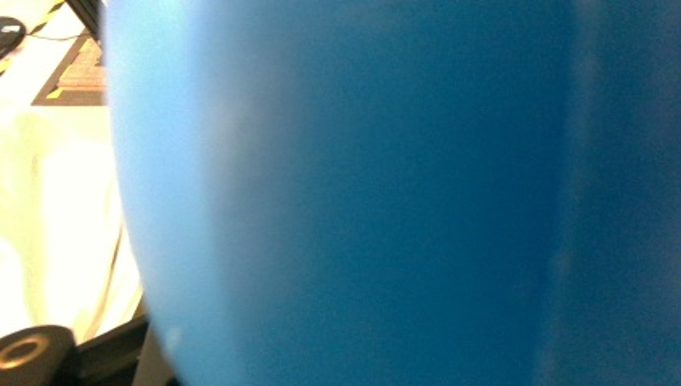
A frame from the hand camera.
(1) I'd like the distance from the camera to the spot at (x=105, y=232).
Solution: About 34.0 cm.
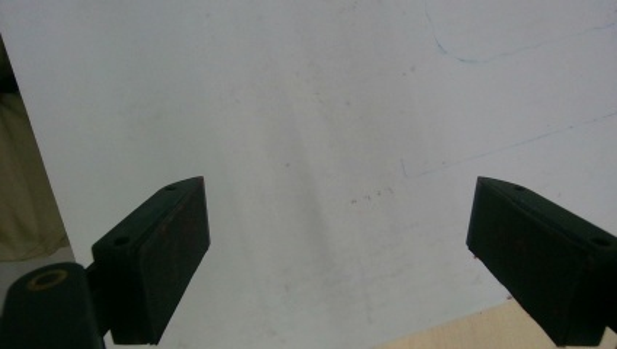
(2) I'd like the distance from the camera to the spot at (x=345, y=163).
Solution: About 24.2 cm.
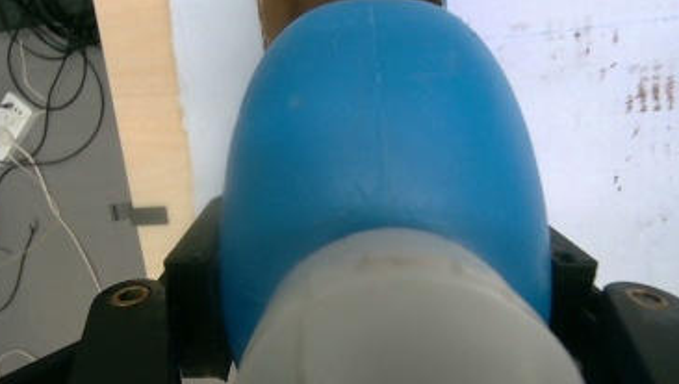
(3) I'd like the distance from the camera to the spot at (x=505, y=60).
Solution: About 36.9 cm.
